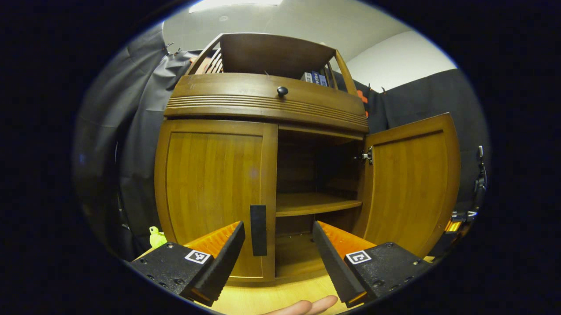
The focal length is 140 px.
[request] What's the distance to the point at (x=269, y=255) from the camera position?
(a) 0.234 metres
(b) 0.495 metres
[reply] (a) 0.234 metres
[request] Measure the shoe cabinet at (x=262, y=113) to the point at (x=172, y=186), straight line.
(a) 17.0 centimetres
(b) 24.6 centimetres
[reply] (b) 24.6 centimetres
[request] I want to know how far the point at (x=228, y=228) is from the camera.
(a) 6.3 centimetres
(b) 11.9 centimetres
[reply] (b) 11.9 centimetres
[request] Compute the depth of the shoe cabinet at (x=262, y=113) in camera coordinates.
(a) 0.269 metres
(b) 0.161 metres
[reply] (a) 0.269 metres
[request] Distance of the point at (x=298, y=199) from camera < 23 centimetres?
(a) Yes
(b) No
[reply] (b) No
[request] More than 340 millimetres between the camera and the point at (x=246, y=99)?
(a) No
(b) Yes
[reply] (a) No
